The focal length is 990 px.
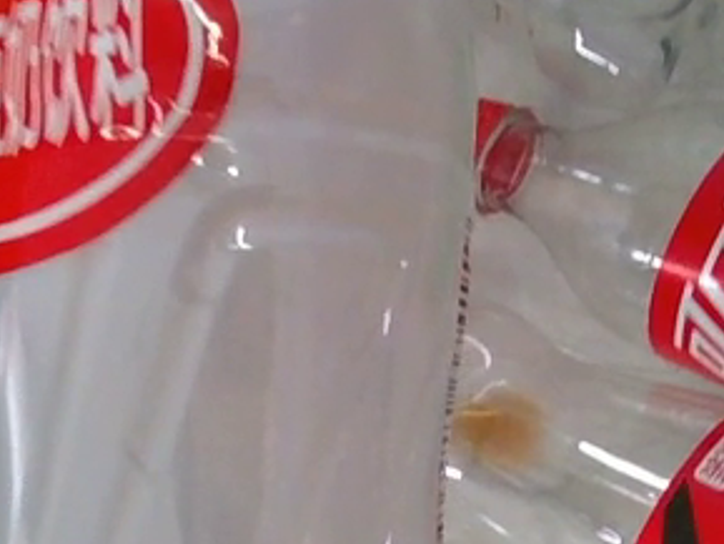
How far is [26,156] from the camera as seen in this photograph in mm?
89

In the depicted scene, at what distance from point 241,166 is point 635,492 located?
228 mm

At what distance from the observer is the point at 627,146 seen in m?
0.26

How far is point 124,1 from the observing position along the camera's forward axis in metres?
0.09

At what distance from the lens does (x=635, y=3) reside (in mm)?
315

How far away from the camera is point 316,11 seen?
0.299 ft

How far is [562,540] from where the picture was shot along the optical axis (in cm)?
29.4

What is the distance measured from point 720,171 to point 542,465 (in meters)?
0.11

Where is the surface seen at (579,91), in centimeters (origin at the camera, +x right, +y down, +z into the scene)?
(6.5, -5.4, 32.0)

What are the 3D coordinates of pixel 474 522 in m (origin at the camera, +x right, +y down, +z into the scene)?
(0.036, 0.080, 0.312)

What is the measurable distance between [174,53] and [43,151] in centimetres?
1.5

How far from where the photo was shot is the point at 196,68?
8.7 cm

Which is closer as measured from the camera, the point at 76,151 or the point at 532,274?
the point at 76,151

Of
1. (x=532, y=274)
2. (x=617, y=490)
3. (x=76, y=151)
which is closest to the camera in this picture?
(x=76, y=151)

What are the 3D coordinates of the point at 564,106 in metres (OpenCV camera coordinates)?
(0.061, -0.050, 0.322)

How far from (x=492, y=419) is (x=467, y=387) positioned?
0.01 metres

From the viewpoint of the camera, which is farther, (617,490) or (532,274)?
(532,274)

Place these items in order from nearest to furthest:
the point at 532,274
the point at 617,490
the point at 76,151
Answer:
the point at 76,151 → the point at 617,490 → the point at 532,274

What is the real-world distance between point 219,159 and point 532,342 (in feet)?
0.78

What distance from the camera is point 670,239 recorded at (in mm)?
233

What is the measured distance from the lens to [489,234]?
0.33m

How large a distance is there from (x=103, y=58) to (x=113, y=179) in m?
0.01
